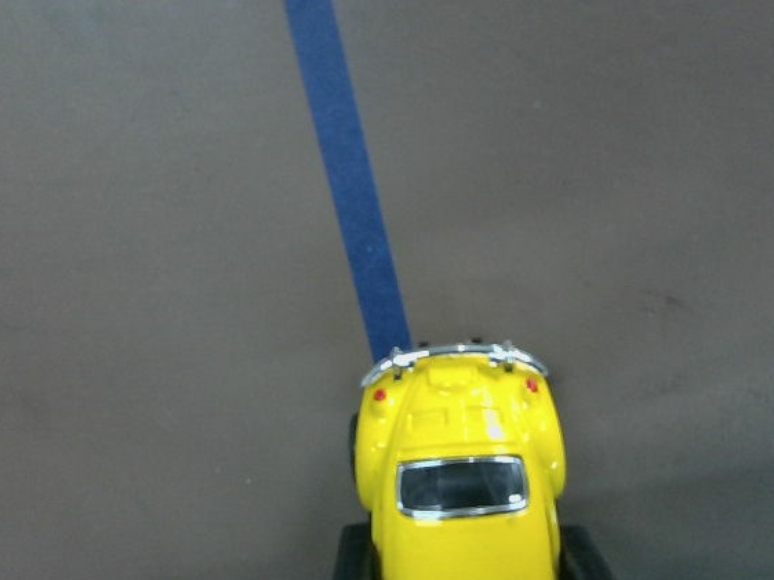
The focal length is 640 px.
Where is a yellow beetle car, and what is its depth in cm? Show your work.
Position in the image: (458, 456)
Edges: (363, 504), (555, 503)
Size in the image = √((555 - 363)² + (504 - 503)²) = 192 px
True size ≈ 4.0 cm
Distance from the camera = focal length · true size / size in the image = 640 · 4.0 / 192 = 13.3 cm
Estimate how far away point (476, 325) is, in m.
0.153
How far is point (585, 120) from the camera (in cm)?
14.0
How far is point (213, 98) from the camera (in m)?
0.141
